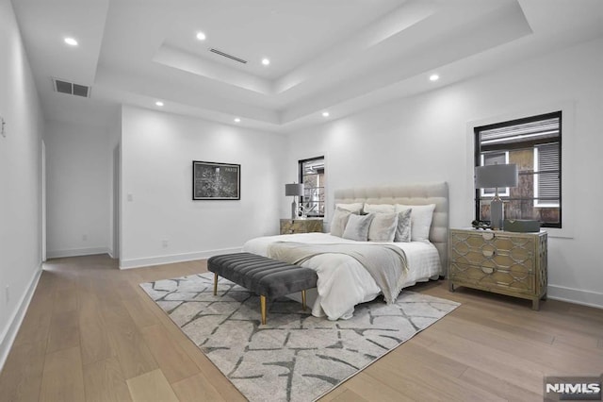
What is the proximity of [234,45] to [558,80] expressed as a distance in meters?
3.81

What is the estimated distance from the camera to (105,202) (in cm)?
641

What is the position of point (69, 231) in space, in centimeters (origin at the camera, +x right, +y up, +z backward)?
(-470, -62, -599)

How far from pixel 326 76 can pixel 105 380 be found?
166 inches

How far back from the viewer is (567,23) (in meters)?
2.71

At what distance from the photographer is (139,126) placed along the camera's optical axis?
16.1 feet

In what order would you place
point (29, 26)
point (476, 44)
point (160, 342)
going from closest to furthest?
point (160, 342), point (29, 26), point (476, 44)

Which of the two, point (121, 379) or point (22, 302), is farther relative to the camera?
point (22, 302)

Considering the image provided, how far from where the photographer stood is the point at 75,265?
5031mm

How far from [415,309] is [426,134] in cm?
257

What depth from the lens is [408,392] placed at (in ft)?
5.38

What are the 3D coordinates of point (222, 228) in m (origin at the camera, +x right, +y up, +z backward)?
(-1.56, -0.55, -5.88)

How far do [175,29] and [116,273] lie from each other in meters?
3.52

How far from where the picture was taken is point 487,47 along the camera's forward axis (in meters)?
3.17

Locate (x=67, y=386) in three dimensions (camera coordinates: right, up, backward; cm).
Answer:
(-136, -107, -171)

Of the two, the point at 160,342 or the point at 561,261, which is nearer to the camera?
the point at 160,342

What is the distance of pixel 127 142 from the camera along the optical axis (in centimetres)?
479

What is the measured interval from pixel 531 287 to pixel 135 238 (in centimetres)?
533

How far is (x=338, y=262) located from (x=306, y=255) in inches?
15.2

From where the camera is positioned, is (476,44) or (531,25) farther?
(476,44)

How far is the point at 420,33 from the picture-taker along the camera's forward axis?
323cm

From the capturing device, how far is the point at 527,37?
2934 millimetres

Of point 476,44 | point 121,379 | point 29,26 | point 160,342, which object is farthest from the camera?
point 476,44
